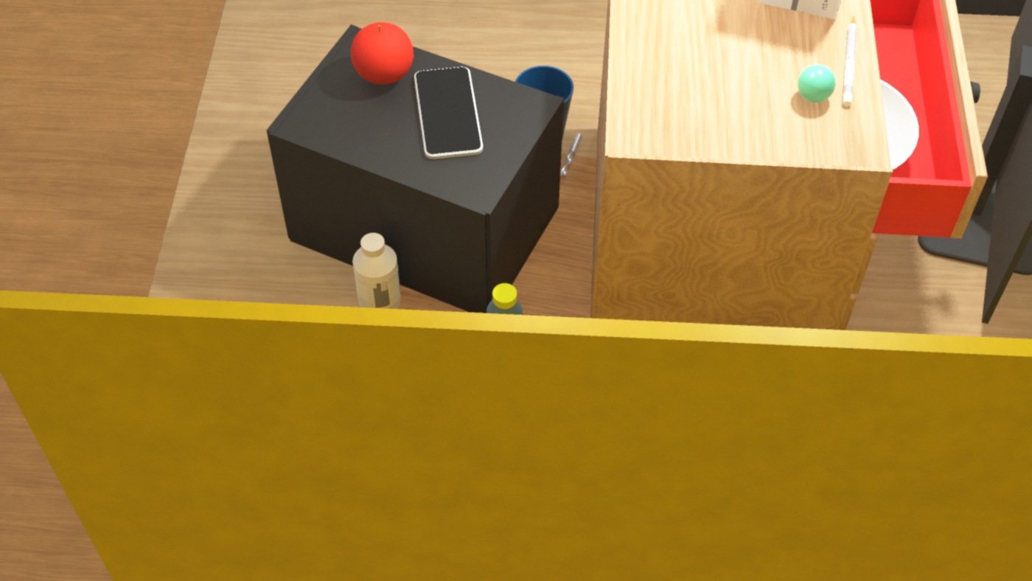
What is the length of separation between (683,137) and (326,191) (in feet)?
1.627

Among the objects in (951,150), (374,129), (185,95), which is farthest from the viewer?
(185,95)

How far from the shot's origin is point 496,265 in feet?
5.813

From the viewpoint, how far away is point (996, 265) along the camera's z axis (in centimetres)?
173.6

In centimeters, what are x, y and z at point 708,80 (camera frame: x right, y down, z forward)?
(22.4, -24.4, 160.1)

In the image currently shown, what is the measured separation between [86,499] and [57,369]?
28.5cm

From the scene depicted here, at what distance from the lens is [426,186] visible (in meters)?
1.693

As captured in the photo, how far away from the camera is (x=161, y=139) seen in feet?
10.823

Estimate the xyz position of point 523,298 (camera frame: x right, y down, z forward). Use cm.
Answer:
(0.9, 1.0, 186.4)

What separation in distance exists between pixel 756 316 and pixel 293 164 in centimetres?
62.3

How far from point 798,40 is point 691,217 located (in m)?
0.254

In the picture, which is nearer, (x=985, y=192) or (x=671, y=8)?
(x=671, y=8)

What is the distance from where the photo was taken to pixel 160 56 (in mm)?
3467

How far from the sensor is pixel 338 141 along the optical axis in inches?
68.36

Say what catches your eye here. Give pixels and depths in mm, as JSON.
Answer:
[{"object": "ball", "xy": [816, 83], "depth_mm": 1549}, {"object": "pencil", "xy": [850, 63], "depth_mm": 1606}]

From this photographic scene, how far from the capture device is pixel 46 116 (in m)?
3.341

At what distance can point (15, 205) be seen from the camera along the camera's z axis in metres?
3.175

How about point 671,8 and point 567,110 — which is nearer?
point 671,8
